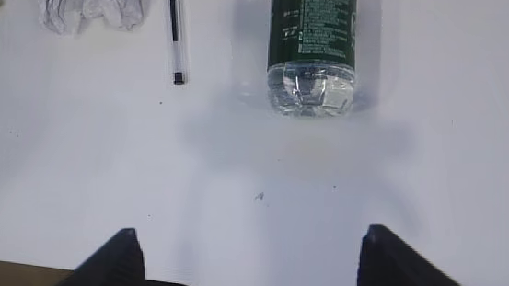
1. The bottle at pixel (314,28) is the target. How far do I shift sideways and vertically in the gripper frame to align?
Right: 1.8 inches, up: 0.8 inches
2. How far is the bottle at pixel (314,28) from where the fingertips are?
Roughly 7.9 inches
